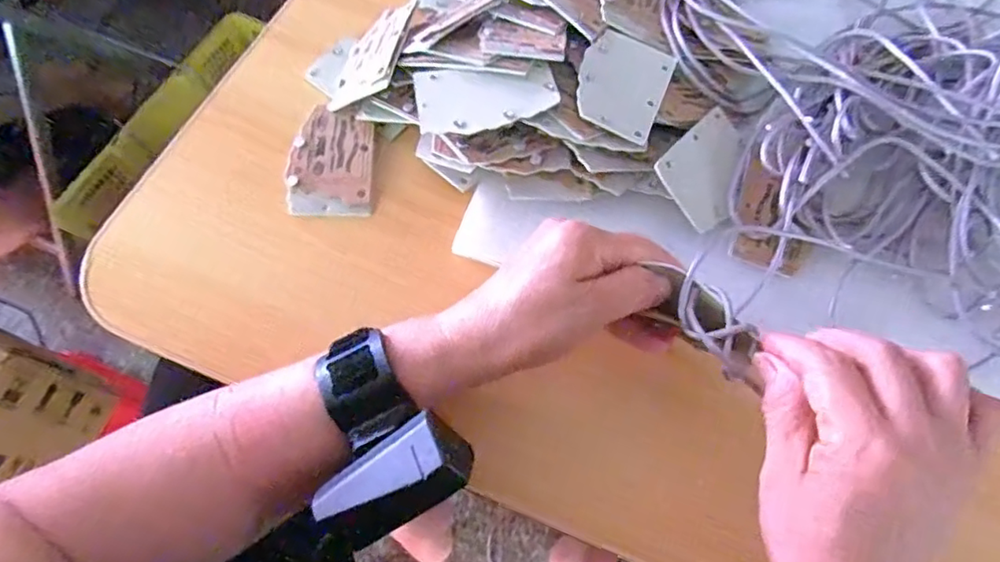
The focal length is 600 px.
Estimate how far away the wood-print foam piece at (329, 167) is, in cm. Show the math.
Opposite edges: (322, 104), (322, 216)
Real size ~ 7.3 cm
Size in pixels = 216 - 104 = 112 px
Distance from the camera = focal length * real size / size in pixels = 600 * 7.3 / 112 = 39.1 cm
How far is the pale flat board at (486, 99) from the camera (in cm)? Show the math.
Opposite edges: (416, 105), (560, 95)
Real size ~ 8.7 cm
Size in pixels = sqrt((560 - 416)**2 + (105 - 95)**2) = 144 px
Distance from the camera = focal length * real size / size in pixels = 600 * 8.7 / 144 = 36.2 cm
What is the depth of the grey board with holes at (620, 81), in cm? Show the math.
Opposite edges: (640, 41), (601, 127)
Real size ~ 6.0 cm
Size in pixels = sqrt((640 - 601)**2 + (127 - 41)**2) = 94 px
Distance from the camera = focal length * real size / size in pixels = 600 * 6.0 / 94 = 38.3 cm
